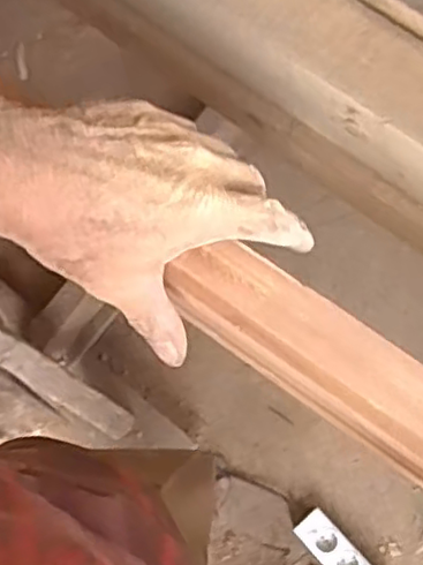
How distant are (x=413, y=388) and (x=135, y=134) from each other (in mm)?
183

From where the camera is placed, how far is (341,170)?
1.643 ft

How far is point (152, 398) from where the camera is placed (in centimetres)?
138.2

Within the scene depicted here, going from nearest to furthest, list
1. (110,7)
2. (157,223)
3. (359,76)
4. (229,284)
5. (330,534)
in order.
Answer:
(157,223)
(229,284)
(359,76)
(110,7)
(330,534)

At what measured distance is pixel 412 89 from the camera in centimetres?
43.1

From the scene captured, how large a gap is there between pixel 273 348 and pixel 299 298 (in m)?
0.031

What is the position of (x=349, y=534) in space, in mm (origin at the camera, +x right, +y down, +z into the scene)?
(246, 450, 1269)

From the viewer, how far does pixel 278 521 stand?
50.34 inches

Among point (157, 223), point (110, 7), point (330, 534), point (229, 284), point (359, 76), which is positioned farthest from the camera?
point (330, 534)

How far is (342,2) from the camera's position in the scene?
1.476ft

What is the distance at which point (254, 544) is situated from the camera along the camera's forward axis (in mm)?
1269

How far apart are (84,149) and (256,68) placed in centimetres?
17.1

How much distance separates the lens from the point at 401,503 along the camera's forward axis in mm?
1246

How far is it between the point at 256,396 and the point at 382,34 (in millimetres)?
978

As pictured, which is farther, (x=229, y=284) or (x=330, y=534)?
(x=330, y=534)

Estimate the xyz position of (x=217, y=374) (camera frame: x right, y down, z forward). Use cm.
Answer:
(1.3, 17.3, 138.0)

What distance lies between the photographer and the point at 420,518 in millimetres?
1233

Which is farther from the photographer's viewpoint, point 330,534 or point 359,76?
point 330,534

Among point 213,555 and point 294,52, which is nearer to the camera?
point 294,52

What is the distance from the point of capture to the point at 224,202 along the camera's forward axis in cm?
36.1

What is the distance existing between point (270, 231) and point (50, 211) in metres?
0.111

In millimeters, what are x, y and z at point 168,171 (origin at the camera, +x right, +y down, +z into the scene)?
(-19, -50, 352)

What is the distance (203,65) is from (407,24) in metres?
0.148
